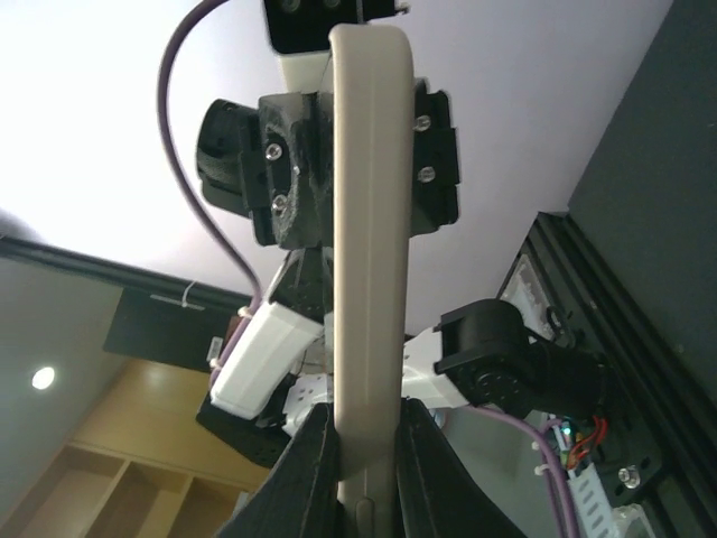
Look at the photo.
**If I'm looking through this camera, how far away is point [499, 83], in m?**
0.569 m

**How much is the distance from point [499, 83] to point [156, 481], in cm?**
381.0 cm

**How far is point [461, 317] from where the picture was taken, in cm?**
39.8 cm

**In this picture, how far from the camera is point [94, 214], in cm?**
72.4 cm

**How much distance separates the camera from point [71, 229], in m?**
0.747 m

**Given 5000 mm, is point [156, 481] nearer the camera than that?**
yes

